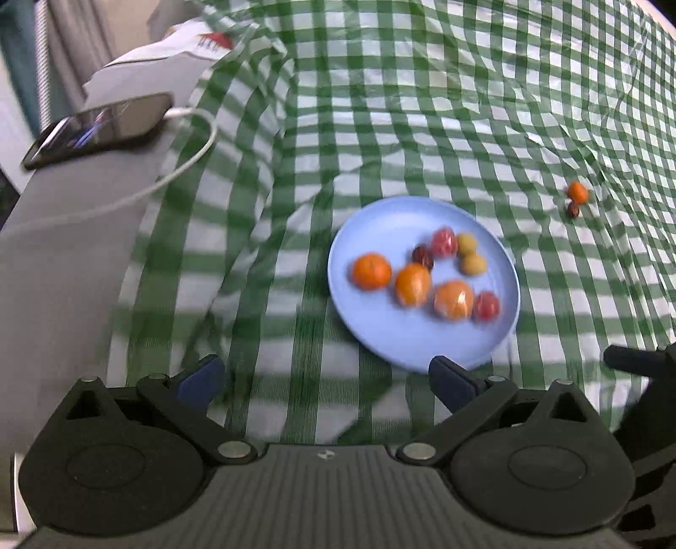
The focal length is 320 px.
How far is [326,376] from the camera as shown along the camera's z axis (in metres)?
0.260

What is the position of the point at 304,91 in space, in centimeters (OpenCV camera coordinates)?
(-4.2, -34.3, 49.0)

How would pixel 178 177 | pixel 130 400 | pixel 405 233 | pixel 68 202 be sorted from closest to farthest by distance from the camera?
pixel 130 400 → pixel 68 202 → pixel 178 177 → pixel 405 233

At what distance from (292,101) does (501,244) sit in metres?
0.401

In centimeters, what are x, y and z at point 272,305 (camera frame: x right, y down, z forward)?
(-5.3, 2.2, 29.6)

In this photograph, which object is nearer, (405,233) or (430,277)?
(430,277)

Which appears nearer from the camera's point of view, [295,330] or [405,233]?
[295,330]

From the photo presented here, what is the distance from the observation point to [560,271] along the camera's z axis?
1.030ft

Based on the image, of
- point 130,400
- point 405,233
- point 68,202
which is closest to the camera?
point 130,400

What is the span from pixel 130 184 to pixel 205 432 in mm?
207

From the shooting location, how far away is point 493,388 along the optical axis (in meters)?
0.086

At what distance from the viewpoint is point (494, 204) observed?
37.2 centimetres

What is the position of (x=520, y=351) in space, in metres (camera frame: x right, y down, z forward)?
(0.196, 0.071, 0.271)

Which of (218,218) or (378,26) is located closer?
(218,218)

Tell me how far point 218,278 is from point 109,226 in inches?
3.53

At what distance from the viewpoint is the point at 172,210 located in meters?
0.223

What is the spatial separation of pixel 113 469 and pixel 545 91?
2.574ft

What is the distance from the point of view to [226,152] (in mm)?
284

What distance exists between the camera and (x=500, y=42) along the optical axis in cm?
41.5

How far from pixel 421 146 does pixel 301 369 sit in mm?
357

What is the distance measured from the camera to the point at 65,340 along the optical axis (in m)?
0.133

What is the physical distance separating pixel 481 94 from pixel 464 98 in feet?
0.127

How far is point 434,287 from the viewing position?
12.06 inches
